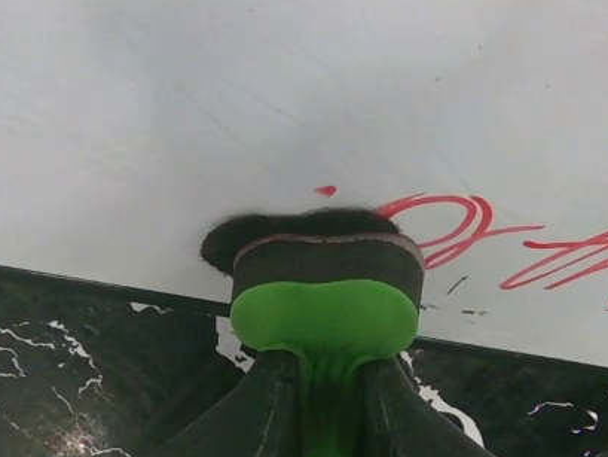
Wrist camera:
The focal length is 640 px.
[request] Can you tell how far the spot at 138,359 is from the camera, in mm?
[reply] 158 mm
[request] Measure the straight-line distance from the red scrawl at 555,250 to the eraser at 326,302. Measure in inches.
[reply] 2.1 in
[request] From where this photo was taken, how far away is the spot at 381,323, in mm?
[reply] 120 mm
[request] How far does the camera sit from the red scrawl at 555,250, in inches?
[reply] 5.3 in
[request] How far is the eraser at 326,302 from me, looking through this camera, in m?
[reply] 0.120 m
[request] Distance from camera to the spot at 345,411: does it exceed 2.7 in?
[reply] yes
